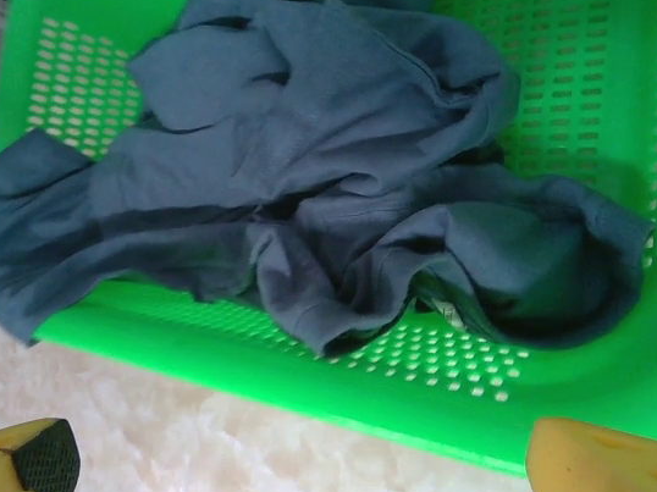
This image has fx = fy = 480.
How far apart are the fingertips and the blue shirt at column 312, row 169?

around 0.151 metres

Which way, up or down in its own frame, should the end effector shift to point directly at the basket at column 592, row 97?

up

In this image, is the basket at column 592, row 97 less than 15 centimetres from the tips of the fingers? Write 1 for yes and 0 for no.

0

